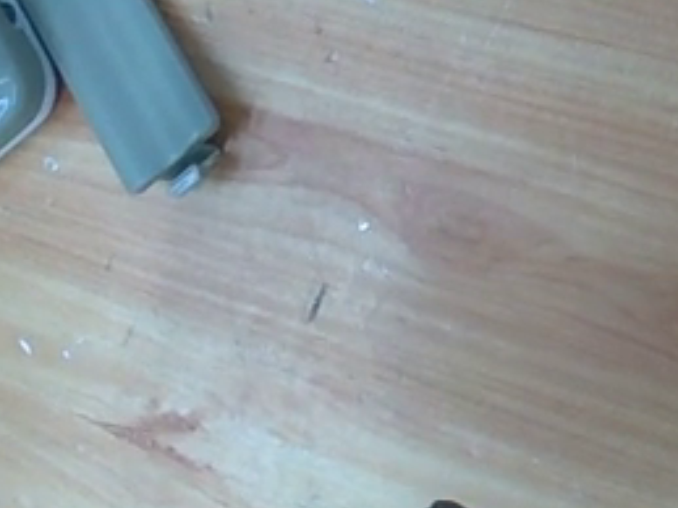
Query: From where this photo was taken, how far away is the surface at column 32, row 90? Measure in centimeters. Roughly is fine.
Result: Roughly 22 cm.
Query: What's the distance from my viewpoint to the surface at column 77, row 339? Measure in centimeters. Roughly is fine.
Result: Looks like 24 cm.
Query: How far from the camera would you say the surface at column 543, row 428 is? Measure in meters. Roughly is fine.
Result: The camera is 0.20 m from the surface at column 543, row 428.
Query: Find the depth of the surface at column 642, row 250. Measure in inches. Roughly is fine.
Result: Roughly 8 in from the viewpoint.
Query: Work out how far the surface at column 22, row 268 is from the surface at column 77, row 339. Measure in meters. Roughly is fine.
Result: It comes to 0.02 m.
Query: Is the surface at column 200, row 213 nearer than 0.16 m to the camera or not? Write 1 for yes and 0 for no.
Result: 0
